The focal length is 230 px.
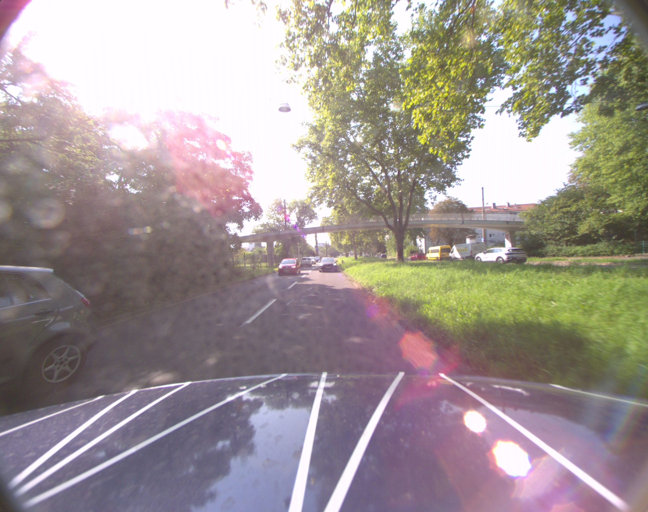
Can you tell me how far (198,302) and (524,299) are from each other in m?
10.2

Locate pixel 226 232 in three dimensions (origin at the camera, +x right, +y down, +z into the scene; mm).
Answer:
(-6609, -1704, 15176)

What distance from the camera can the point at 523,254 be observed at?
58.3 feet

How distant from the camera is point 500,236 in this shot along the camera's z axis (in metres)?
71.5

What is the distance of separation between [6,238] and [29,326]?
341 centimetres

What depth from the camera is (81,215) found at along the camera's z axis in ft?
17.9

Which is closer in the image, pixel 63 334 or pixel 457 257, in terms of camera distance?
pixel 63 334

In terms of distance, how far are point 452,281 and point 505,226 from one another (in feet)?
107

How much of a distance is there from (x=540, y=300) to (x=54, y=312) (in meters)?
8.18

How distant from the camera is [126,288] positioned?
277 inches

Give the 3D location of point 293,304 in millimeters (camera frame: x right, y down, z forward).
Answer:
(-1123, 1620, 8100)

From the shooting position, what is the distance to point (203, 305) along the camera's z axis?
8268 millimetres

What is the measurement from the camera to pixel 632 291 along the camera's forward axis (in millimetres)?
4498

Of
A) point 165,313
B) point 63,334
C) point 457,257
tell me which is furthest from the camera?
point 457,257

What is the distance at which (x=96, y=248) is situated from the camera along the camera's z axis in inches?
230

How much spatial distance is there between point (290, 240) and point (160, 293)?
30.6 metres

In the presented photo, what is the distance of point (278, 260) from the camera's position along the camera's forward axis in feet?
124

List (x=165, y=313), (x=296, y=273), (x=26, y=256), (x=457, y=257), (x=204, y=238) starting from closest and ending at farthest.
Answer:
(x=26, y=256)
(x=165, y=313)
(x=204, y=238)
(x=296, y=273)
(x=457, y=257)

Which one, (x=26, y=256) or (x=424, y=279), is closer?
(x=26, y=256)

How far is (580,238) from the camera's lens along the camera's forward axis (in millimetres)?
23650

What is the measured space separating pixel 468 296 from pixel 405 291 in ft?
5.53

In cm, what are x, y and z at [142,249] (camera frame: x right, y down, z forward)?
(-584, -28, 728)
